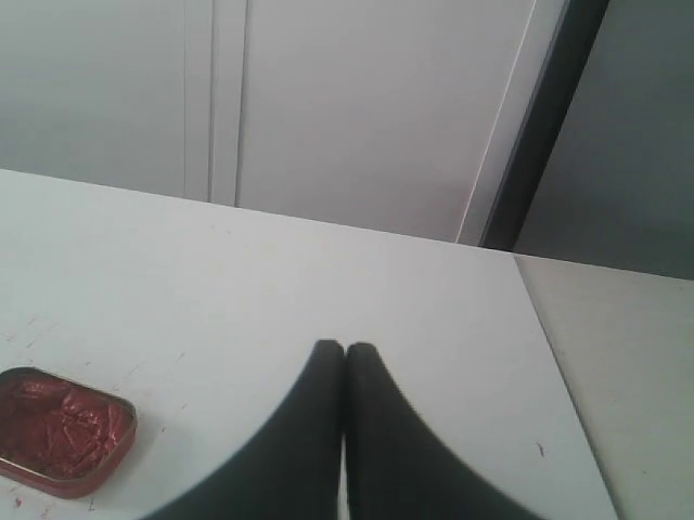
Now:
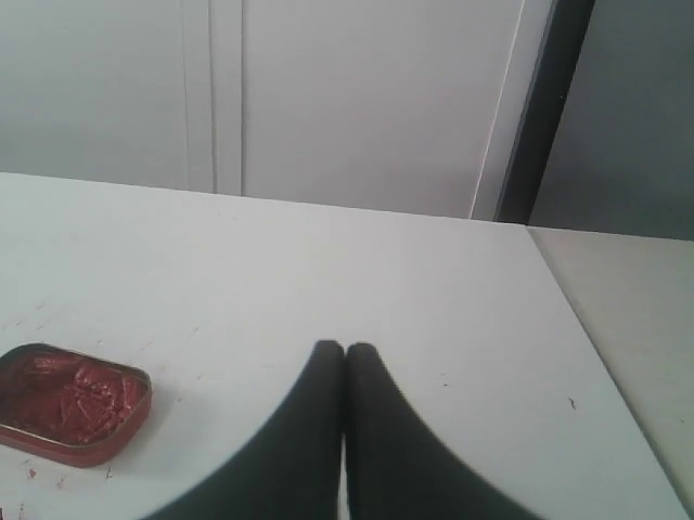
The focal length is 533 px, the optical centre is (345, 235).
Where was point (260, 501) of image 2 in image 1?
on the gripper
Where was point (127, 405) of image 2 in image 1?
[112, 436]
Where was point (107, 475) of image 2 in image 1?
[90, 507]
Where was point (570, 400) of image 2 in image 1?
[539, 446]
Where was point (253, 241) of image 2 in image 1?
[243, 257]
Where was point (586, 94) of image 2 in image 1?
[581, 125]
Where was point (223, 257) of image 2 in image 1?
[213, 274]
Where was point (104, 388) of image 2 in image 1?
[90, 416]
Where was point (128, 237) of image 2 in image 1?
[120, 247]
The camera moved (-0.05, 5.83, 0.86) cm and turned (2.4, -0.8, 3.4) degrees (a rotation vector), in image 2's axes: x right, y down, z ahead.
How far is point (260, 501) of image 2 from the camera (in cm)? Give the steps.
In image 1: it moves with the camera, so can't triangulate
Estimated depth ≈ 5.9 cm
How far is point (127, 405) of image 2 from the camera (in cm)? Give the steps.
In image 1: (112, 436)
Lens distortion: small
Without the rotation = (112, 436) rotated by (-2.4, 0.8, -3.4) degrees = (130, 474)
Shift in y = 474 − 405 = 69 px
Pixels from centre = 474 − 235 = 239 px
Depth = (focal length × move down − pixels from centre × move ahead) ÷ shift = (533 × 5.83 − 239 × 0.86) ÷ 69 = (3107.39 − 205.54) ÷ 69 = 2901.85 ÷ 69 = 42.1 cm
